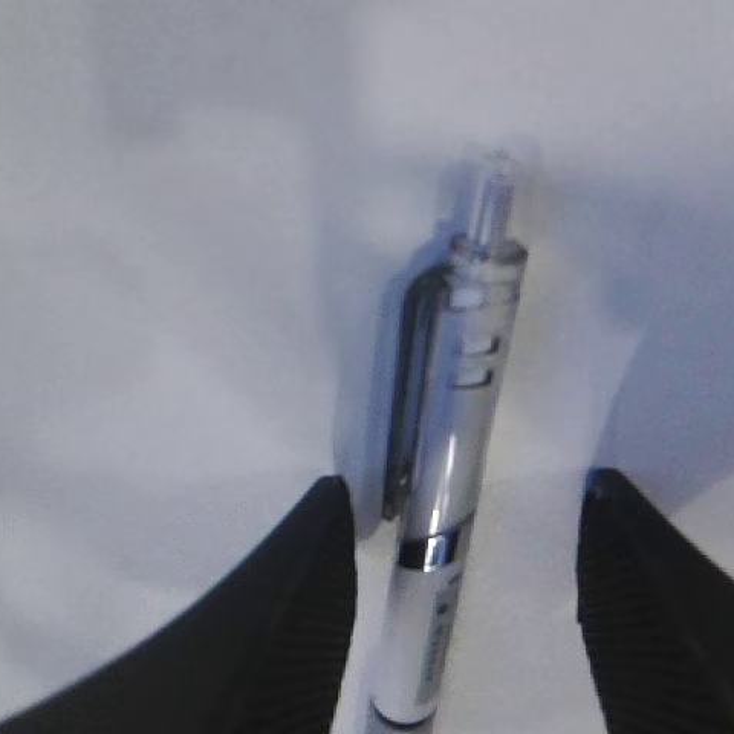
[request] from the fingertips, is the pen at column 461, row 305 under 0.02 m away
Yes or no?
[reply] no
